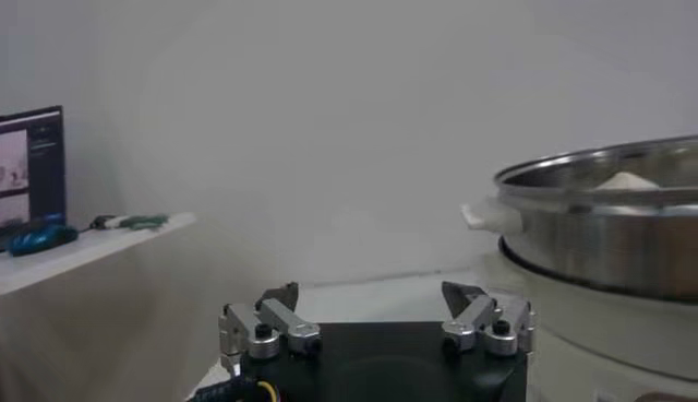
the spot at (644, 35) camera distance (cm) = 60
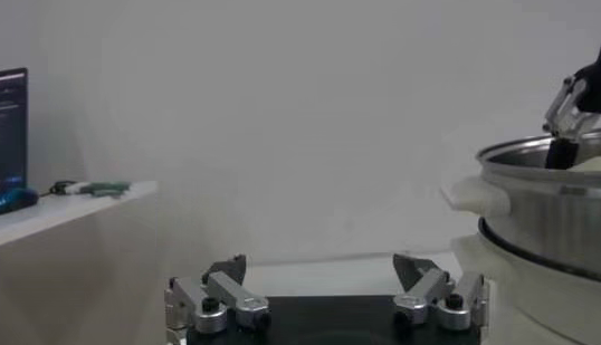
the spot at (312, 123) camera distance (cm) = 70
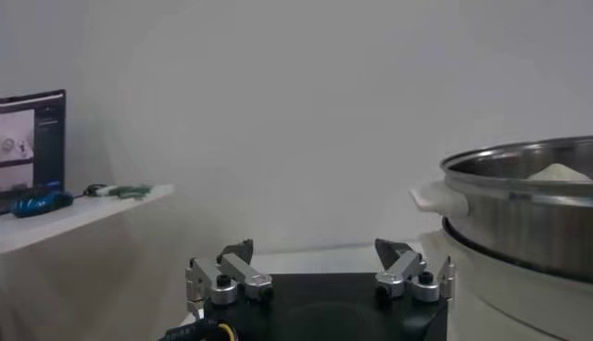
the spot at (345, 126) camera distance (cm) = 67
